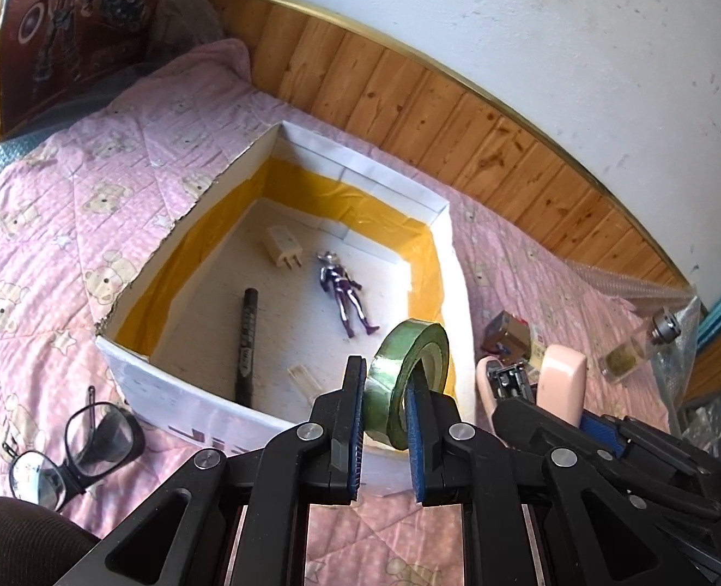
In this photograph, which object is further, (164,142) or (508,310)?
(508,310)

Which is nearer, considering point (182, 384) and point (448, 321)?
point (182, 384)

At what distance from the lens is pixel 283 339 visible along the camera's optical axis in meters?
0.32

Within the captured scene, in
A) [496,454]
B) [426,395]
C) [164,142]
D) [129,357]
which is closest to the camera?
[496,454]

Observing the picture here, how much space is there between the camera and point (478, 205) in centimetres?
70.7

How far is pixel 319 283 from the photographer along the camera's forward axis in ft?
1.25

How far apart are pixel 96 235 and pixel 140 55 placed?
59.2 centimetres

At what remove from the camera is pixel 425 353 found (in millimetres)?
115

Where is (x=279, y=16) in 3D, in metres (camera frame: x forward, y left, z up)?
(0.522, 0.185, 0.582)

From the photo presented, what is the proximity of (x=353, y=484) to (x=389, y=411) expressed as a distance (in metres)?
0.03

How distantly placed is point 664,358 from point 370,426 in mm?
1190

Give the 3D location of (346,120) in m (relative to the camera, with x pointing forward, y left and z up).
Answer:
(0.669, 0.035, 0.377)

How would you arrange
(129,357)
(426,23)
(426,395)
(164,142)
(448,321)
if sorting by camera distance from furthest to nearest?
(426,23) > (164,142) > (448,321) > (129,357) > (426,395)

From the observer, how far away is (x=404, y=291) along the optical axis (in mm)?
414

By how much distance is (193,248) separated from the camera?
246 mm

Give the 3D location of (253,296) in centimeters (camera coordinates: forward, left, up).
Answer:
(31.9, 10.5, -0.4)

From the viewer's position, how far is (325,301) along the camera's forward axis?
0.37m

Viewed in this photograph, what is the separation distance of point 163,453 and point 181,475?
19.5cm

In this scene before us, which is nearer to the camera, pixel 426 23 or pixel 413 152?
pixel 426 23

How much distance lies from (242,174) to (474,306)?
36.5cm

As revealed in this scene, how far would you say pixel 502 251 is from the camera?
2.062ft

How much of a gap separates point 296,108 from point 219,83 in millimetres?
189

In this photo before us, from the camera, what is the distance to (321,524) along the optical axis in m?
0.22
